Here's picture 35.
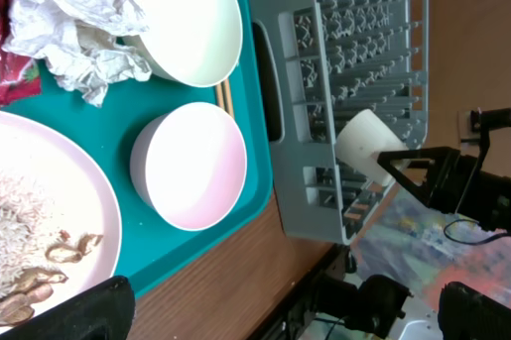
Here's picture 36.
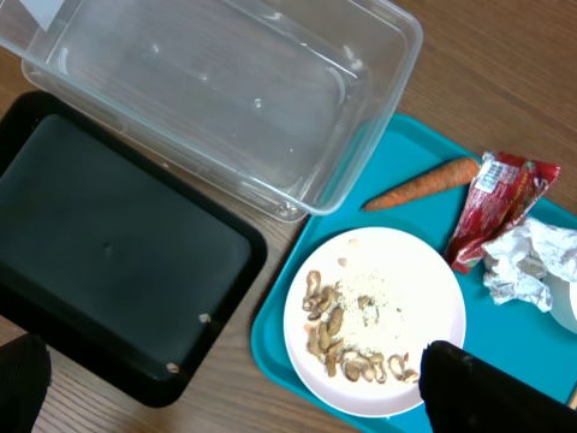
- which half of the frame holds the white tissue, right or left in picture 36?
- right
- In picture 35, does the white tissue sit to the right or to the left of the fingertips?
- left
